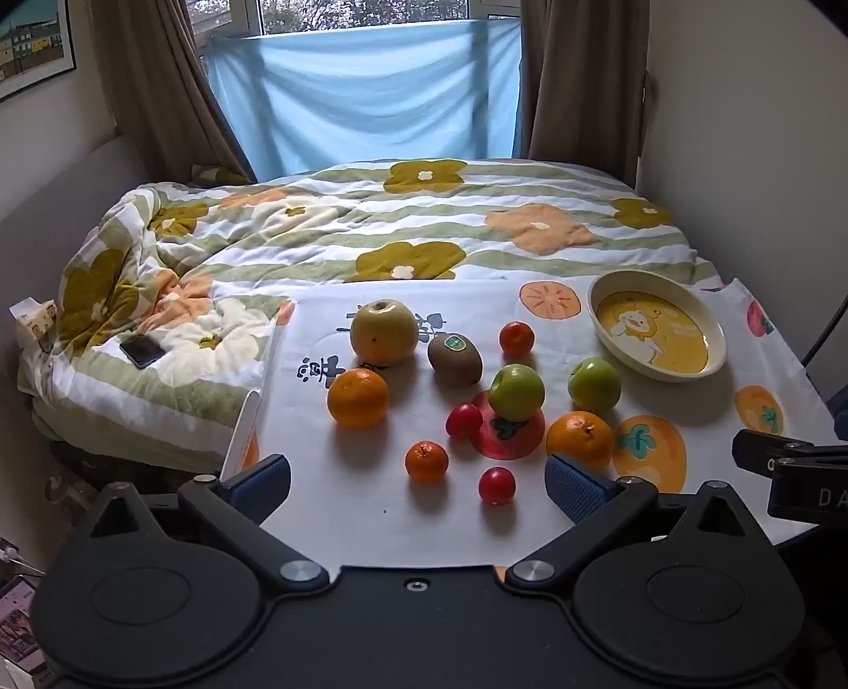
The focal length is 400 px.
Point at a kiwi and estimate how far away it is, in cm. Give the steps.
Pixel: (455, 357)
Edges: (428, 359), (481, 359)
Size in the image = 481 - 428 = 53 px
Actual size ≈ 5.4 cm
Distance = focal length · actual size / size in the image = 400 · 5.4 / 53 = 40.8 cm
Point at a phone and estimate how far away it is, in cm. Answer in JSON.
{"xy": [139, 347], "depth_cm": 76.1}
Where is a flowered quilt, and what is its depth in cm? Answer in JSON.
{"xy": [204, 271], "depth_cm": 96.0}
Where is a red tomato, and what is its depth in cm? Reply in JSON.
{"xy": [496, 489], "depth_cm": 30.7}
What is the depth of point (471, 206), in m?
1.071
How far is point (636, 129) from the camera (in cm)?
120.4
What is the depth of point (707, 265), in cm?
80.6
